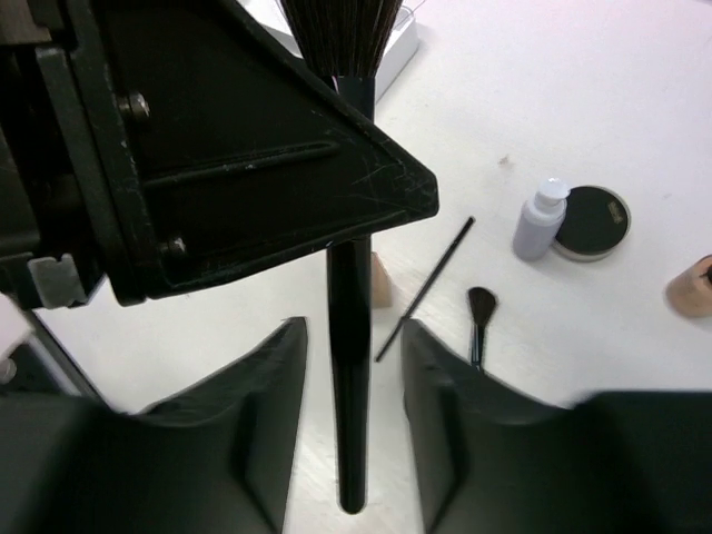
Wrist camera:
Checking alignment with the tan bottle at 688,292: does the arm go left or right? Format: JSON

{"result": "right"}

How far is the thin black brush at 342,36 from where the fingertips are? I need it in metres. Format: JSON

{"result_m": 0.088}

